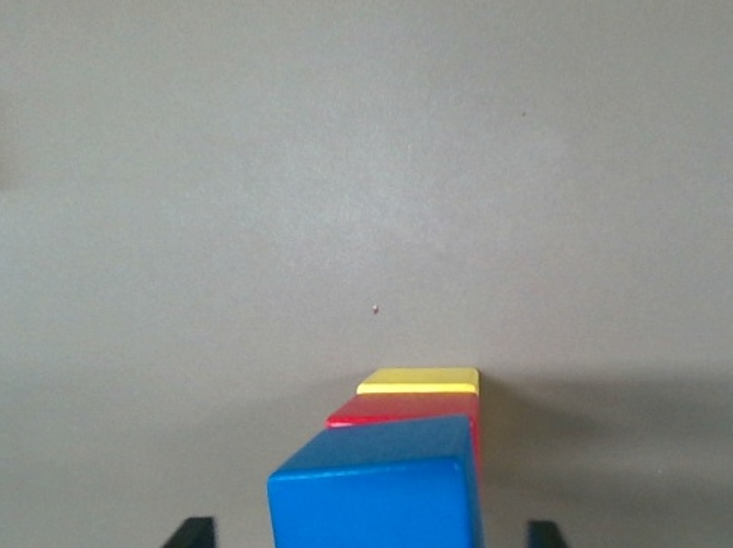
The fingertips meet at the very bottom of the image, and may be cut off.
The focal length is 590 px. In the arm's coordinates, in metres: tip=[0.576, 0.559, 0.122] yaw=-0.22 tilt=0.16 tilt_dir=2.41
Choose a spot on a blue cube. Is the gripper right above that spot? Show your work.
Blue cube: at (378, 547)
Spot straight below the gripper: (377, 541)
Offset right in the image ≈ 0.006 m
Offset up in the image ≈ 0.010 m
Image right, in the arm's axes = (cos(yaw), sin(yaw)) = (cos(-0.22), sin(-0.22)) = (0.976, -0.218)
Image up, in the arm's axes = (-sin(yaw), cos(yaw)) = (0.218, 0.976)
Move = offset right × image right + offset up × image up = 0.006 × (0.976, -0.218) + 0.010 × (0.218, 0.976) = (0.008, 0.008) m
New position = tip + move = (0.576, 0.559) + (0.008, 0.008) = (0.584, 0.567) m
Length of the move = √(0.008² + 0.008²) = 0.011 m
Lined up (within 0.02 m)? 0.011 < 0.02, so yes
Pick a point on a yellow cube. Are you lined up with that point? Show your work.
Yellow cube: at (416, 379)
Spot straight below the gripper: (377, 541)
Offset right in the image ≈ -0.001 m
Offset up in the image ≈ 0.035 m
Image right, in the arm's axes = (cos(yaw), sin(yaw)) = (cos(-0.22), sin(-0.22)) = (0.976, -0.218)
Image up, in the arm's axes = (-sin(yaw), cos(yaw)) = (0.218, 0.976)
Move = offset right × image right + offset up × image up = -0.001 × (0.976, -0.218) + 0.035 × (0.218, 0.976) = (0.007, 0.034) m
New position = tip + move = (0.576, 0.559) + (0.007, 0.034) = (0.583, 0.593) m
Length of the move = √(0.007² + 0.034²) = 0.035 m
Lined up (within 0.02 m)? 0.035 ≥ 0.02, so no
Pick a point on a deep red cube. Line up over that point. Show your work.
Deep red cube: at (390, 411)
Spot straight below the gripper: (377, 541)
Offset right in the image ≈ -0.001 m
Offset up in the image ≈ 0.031 m
Image right, in the arm's axes = (cos(yaw), sin(yaw)) = (cos(-0.22), sin(-0.22)) = (0.976, -0.218)
Image up, in the arm's axes = (-sin(yaw), cos(yaw)) = (0.218, 0.976)
Move = offset right × image right + offset up × image up = -0.001 × (0.976, -0.218) + 0.031 × (0.218, 0.976) = (0.006, 0.030) m
New position = tip + move = (0.576, 0.559) + (0.006, 0.030) = (0.582, 0.589) m
Length of the move = √(0.006² + 0.030²) = 0.031 m
Lined up before the move (within 0.02 m)? 0.031 ≥ 0.02, so no
